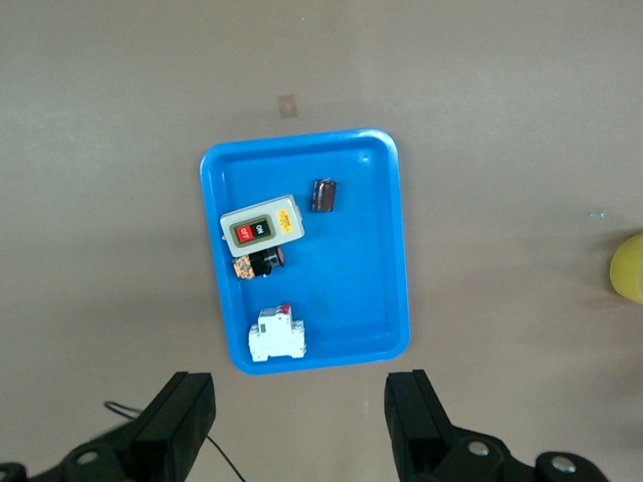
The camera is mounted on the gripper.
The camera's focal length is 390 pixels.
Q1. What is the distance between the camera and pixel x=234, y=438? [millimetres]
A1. 624

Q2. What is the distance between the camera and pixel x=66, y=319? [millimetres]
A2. 575

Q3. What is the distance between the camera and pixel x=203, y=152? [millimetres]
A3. 536

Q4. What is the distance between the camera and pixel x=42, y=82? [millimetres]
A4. 511

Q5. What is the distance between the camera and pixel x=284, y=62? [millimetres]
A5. 517

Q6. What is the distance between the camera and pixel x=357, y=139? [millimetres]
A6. 514

